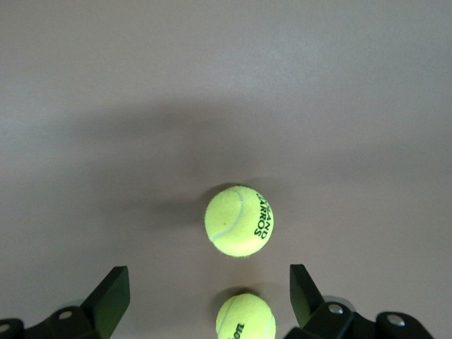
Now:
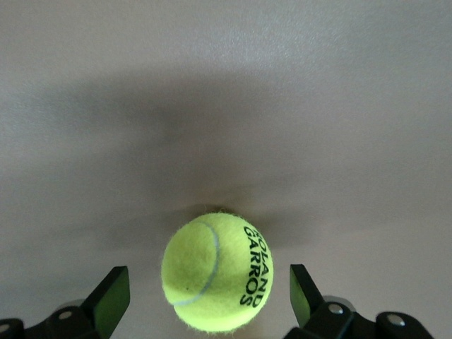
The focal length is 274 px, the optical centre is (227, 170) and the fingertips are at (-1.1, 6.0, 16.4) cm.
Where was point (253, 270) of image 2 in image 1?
[262, 215]
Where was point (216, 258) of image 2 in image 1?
[241, 207]
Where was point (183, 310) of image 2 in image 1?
[220, 238]
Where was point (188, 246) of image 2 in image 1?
[224, 201]
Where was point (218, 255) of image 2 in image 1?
[242, 206]
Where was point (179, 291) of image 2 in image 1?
[219, 226]
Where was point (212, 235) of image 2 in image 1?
[238, 195]
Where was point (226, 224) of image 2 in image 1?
[246, 191]
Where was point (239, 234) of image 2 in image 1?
[254, 196]
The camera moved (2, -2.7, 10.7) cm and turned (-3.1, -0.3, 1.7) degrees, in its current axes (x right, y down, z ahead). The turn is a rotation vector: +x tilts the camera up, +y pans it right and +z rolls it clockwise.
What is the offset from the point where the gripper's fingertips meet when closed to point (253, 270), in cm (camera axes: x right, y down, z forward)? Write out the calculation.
Match in image 1: (262, 215)
Lens distortion: small
Without the rotation = (262, 215) rotated by (3.1, 0.3, -1.7) degrees = (264, 199)
Parallax in y = 199 - 270 = -71 px
Pixels from centre = 199 - 170 = 29 px
Depth = (focal length × move down - pixels from centre × move ahead) / parallax = (274 × (-2.7) - 29 × 10.7) / (-71) = (-739.8 - 310.3) / (-71) = -1050.1 / (-71) = 14.8 cm
Right of the camera = (x - centre x) × depth / focal length = (253 - 227) × 14.8 / 274 = 1.4 cm
Down from the camera = (y - centre y) × depth / focal length = (270 - 170) × 14.8 / 274 = 5.4 cm
Offset = (right, down, depth) - fingertips = (1.4, 5.4, 14.8) - (-1.1, 6.0, 16.4) = (2.5, -0.6, -1.6) cm
Would closing now pinch that exact spot? maybe
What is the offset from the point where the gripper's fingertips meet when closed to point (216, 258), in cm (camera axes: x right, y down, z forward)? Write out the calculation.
Match in image 1: (241, 207)
Lens distortion: small
Without the rotation = (241, 207) rotated by (3.1, 0.3, -1.7) degrees = (243, 192)
Parallax in y = 192 - 258 = -66 px
Pixels from centre = 192 - 170 = 22 px
Depth = (focal length × move down - pixels from centre × move ahead) / parallax = (274 × (-2.7) - 22 × 10.7) / (-66) = (-739.8 - 235.4) / (-66) = -975.2 / (-66) = 14.8 cm
Right of the camera = (x - centre x) × depth / focal length = (216 - 227) × 14.8 / 274 = -0.6 cm
Down from the camera = (y - centre y) × depth / focal length = (258 - 170) × 14.8 / 274 = 4.8 cm
Offset = (right, down, depth) - fingertips = (-0.6, 4.8, 14.8) - (-1.1, 6.0, 16.4) = (0.5, -1.2, -1.6) cm
Would closing now pinch that exact spot? maybe
